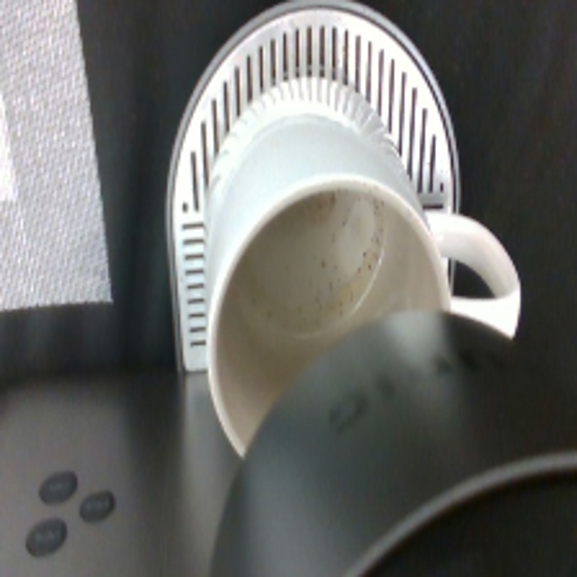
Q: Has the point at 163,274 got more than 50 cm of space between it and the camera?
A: No
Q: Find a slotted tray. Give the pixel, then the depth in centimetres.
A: 310,65, 29.9 cm
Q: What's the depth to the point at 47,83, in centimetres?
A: 31.4 cm
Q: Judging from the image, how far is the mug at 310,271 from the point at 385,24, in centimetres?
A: 8.8 cm
